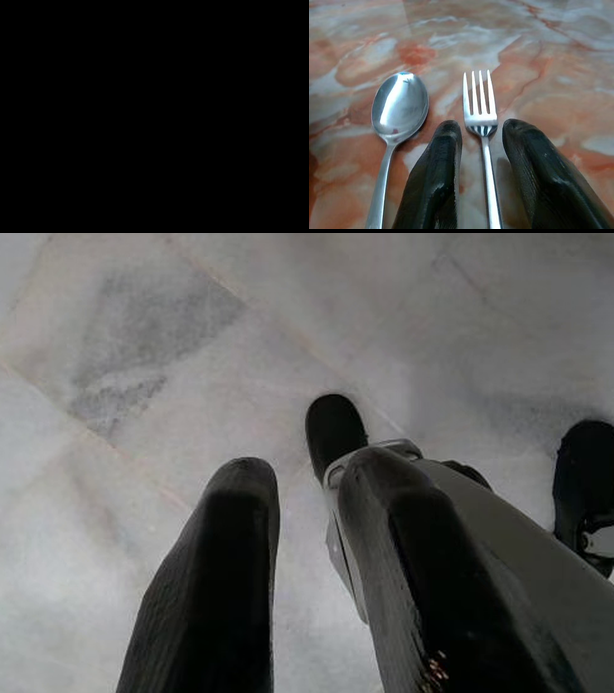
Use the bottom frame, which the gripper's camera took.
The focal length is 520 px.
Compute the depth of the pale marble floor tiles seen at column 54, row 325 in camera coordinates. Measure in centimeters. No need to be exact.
63cm
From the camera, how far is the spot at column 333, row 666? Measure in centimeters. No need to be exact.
68cm
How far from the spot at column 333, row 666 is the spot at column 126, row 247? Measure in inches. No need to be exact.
23in
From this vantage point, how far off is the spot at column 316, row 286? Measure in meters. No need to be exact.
0.62m
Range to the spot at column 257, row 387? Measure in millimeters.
640mm
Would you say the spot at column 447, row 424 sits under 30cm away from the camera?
no
